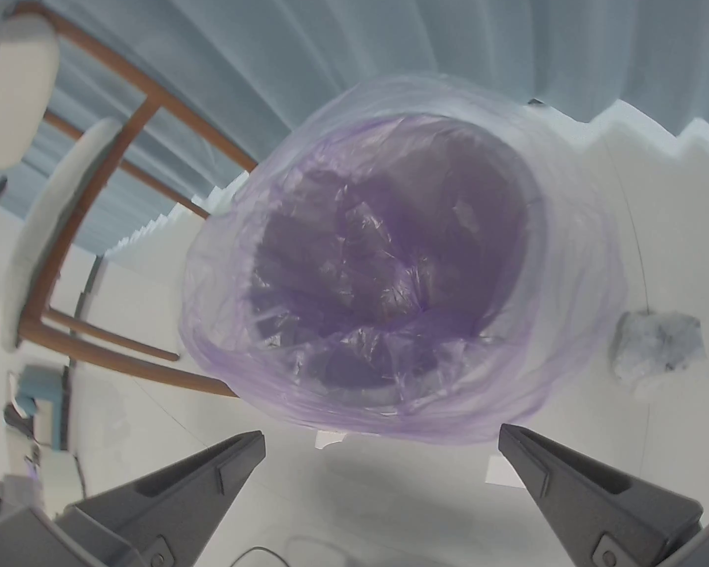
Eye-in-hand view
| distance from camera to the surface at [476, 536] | 20.6 cm |
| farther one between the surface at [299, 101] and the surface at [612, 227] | the surface at [299, 101] |
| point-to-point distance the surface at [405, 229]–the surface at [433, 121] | 10.5 cm |
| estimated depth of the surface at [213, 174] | 73.7 cm |
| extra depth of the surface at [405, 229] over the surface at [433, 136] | 8.0 cm |
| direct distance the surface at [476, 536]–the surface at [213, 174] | 103.9 cm |
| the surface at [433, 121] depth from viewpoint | 16.3 cm |
